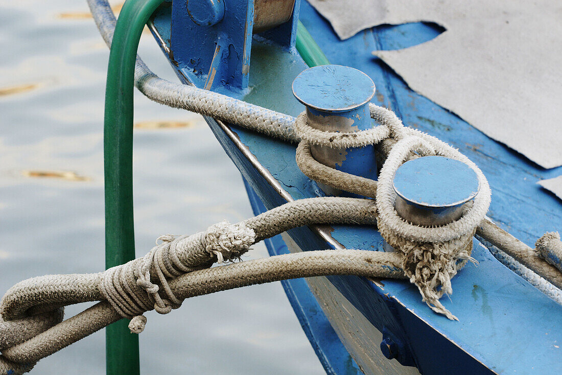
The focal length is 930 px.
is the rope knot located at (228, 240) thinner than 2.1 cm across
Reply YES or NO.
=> NO
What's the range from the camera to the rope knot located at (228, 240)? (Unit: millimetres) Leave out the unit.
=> 1183
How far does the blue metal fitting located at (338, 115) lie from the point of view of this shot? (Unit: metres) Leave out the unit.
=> 1.174
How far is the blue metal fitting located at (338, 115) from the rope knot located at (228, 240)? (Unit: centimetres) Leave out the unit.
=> 21.2
